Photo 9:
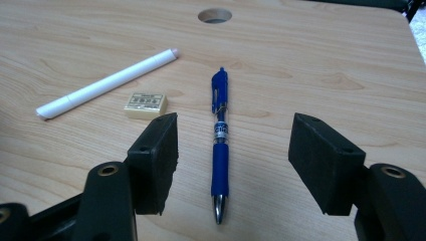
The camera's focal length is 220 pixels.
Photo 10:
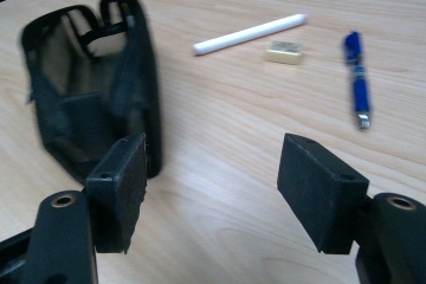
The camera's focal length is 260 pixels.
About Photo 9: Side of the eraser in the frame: left.
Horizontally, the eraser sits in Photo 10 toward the right.
